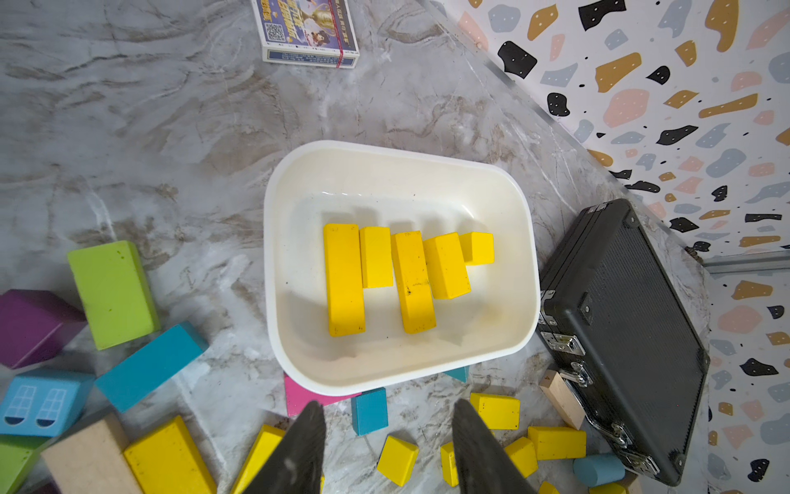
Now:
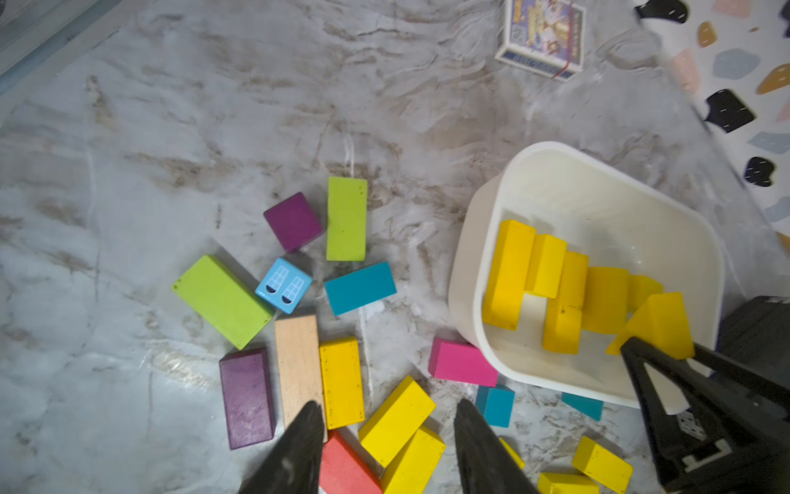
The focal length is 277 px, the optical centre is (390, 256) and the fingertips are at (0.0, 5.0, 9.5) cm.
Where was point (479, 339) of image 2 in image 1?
[292, 375]
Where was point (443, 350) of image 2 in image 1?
[292, 386]
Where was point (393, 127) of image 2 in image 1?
[155, 166]
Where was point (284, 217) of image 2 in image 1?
out of view
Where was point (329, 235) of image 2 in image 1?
[91, 321]
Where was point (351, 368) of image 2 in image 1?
[176, 455]
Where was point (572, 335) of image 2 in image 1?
[427, 309]
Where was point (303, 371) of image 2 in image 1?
[106, 490]
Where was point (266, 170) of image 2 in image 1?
out of view
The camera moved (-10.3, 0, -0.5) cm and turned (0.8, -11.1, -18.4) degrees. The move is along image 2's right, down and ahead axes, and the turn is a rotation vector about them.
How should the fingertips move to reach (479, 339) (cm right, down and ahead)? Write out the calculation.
In image 1: (292, 375)
Lens distortion: small
Without the rotation = (292, 375) rotated by (-0.8, 11.1, 18.4) degrees = (317, 346)
Parallax in x = 317 - 479 = -162 px
Pixels from centre = 317 - 390 = -73 px
Depth = (focal length × move right - pixels from centre × move ahead) / parallax = (277 × (-10.3) - (-73) × (-0.5)) / (-162) = (-2853.1 - 36.5) / (-162) = -2889.6 / (-162) = 17.8 cm
Right of the camera ≈ 5.7 cm
Down from the camera ≈ 4.9 cm
Offset = (right, down, depth) - fingertips = (5.7, 4.9, 17.8) - (0.0, 5.0, 9.5) = (5.7, -0.1, 8.3) cm
Would the fingertips close on that exact spot? no
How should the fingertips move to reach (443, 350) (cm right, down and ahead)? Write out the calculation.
In image 1: (292, 386)
Lens distortion: small
Without the rotation = (292, 386) rotated by (-0.8, 11.1, 18.4) degrees = (314, 355)
Parallax in x = 314 - 443 = -129 px
Pixels from centre = 314 - 390 = -76 px
Depth = (focal length × move right - pixels from centre × move ahead) / parallax = (277 × (-10.3) - (-76) × (-0.5)) / (-129) = (-2853.1 - 38) / (-129) = -2891.1 / (-129) = 22.4 cm
Right of the camera ≈ 4.3 cm
Down from the camera ≈ 7.1 cm
Offset = (right, down, depth) - fingertips = (4.3, 7.1, 22.4) - (0.0, 5.0, 9.5) = (4.3, 2.1, 12.9) cm
Would the fingertips close on that exact spot? no
